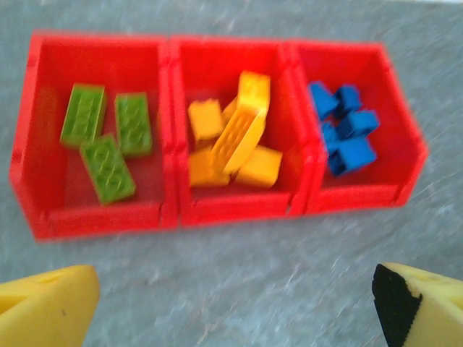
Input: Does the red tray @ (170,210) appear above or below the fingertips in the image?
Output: above
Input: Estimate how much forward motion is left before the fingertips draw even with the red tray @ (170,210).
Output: approximately 0.139 m
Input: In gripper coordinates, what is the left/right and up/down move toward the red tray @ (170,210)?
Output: 0.053 m left / 0.063 m down
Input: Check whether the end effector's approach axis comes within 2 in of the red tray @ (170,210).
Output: no
